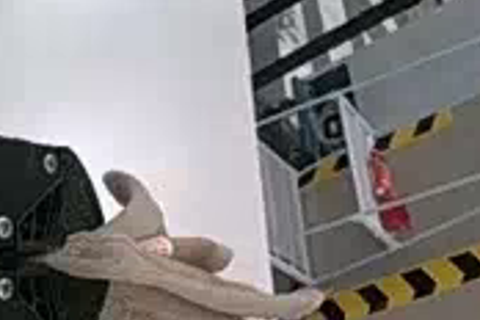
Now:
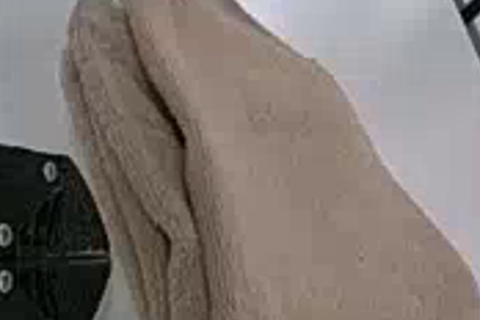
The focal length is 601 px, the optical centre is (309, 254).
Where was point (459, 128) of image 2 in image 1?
[192, 147]
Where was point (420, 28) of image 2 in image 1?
[184, 21]
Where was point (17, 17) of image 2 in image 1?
out of view
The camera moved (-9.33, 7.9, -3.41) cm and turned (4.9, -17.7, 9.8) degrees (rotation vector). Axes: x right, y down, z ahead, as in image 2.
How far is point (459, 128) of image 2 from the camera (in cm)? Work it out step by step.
Match in image 1: (192, 147)
Lens distortion: small
With the camera's turn undone = (192, 147) rotated by (-4.9, 17.7, -9.8) degrees = (367, 206)
Parallax in x = 367 − 459 = -92 px
Pixels from centre = 367 − 309 = 58 px
Depth = (focal length × move right − pixels from centre × move ahead) ÷ parallax = (601 × (-9.33) − 58 × (-3.41)) ÷ (-92) = (-5607.33 − (-197.78)) ÷ (-92) = -5409.55 ÷ (-92) = 58.8 cm
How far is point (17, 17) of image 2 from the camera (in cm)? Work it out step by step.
Match in image 1: out of view, so can't triangulate
Depth by eye ≈ 29.2 cm
